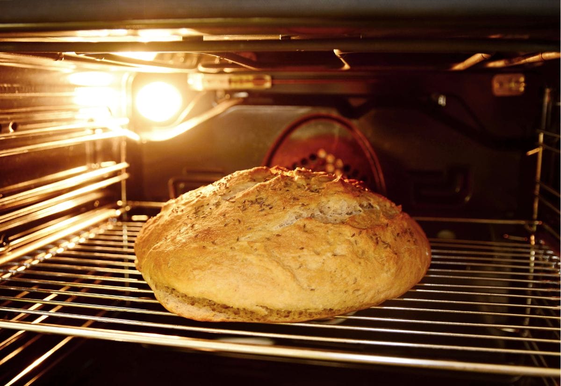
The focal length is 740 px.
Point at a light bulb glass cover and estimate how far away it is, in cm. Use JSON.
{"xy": [159, 101], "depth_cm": 92.3}
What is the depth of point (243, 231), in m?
0.687
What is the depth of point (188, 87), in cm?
91.3
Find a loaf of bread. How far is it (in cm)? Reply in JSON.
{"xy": [280, 248], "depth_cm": 67.3}
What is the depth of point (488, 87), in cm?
85.5
